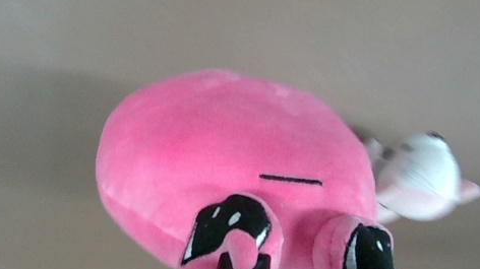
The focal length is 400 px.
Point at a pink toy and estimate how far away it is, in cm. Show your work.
Position in the image: (217, 160)
Opposite edges: (97, 159), (375, 216)
Size in pixels = √((375 − 97)² + (216 − 159)²) = 284 px
Actual size ≈ 14.8 cm
Distance from the camera = focal length × actual size / size in pixels = 400 × 14.8 / 284 = 20.8 cm
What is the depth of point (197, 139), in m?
0.199
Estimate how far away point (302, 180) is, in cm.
19.7
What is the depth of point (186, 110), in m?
0.209
